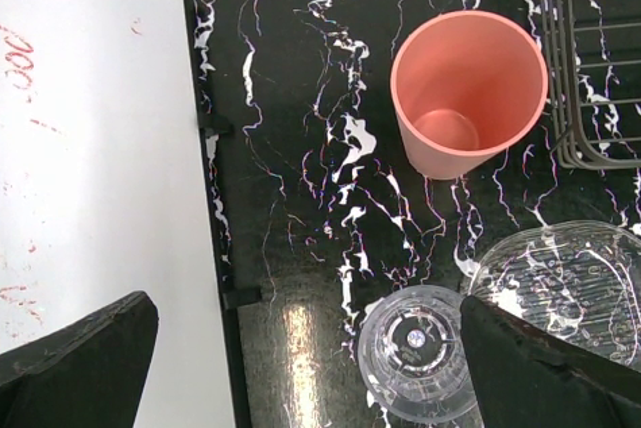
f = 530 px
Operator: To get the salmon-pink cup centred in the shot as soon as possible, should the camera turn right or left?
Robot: Right
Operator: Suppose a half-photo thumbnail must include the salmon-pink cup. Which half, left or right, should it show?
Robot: Right
